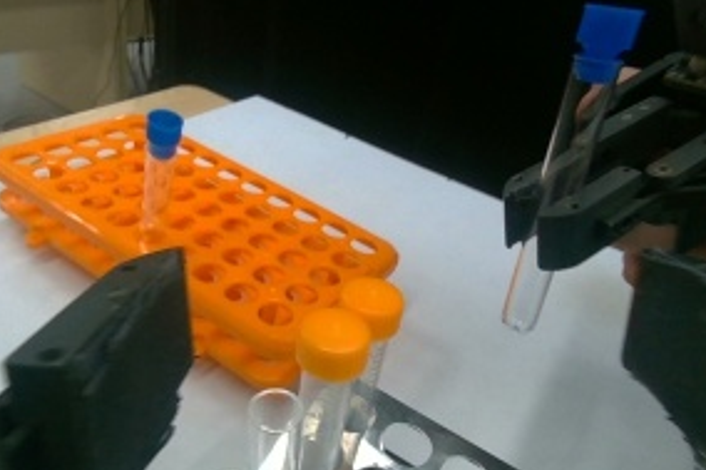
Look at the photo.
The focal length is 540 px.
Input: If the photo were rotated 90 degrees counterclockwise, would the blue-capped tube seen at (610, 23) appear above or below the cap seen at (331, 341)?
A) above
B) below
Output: A
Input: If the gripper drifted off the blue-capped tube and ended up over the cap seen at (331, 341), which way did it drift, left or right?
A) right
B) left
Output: B
